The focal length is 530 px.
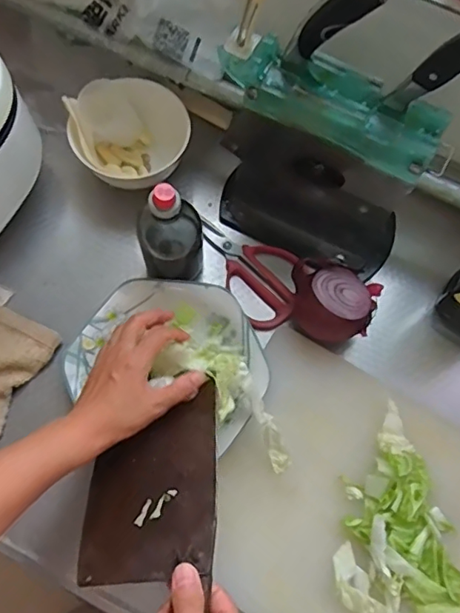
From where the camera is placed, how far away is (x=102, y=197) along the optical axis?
714mm

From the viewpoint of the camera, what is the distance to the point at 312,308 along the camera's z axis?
1.868ft

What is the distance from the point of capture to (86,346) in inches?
22.58

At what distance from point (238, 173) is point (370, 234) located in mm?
181

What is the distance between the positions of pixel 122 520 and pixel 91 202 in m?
0.425

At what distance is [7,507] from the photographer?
392 millimetres

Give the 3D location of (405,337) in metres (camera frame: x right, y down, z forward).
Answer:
(0.216, 0.038, 0.650)

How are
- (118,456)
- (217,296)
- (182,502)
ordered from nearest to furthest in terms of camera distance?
(182,502) < (118,456) < (217,296)

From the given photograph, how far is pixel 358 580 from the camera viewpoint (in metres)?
0.508

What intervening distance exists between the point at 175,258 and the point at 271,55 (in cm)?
21.6

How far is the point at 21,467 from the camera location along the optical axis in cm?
40.4

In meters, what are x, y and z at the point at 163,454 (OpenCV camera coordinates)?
(-0.060, 0.133, 0.473)

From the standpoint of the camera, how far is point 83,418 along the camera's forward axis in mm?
455

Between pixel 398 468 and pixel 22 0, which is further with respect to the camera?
pixel 22 0

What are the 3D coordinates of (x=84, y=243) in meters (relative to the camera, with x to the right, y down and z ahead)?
(-0.186, -0.081, 0.693)

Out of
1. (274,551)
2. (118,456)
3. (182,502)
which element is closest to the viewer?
(182,502)

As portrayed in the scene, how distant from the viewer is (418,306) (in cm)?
64.3

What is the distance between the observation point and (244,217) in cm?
65.8

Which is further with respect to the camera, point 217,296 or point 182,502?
point 217,296

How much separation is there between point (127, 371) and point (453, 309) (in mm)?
385

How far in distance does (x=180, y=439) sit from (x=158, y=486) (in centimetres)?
4.6

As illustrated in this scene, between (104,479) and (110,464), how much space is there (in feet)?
0.046

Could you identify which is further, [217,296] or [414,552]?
[217,296]
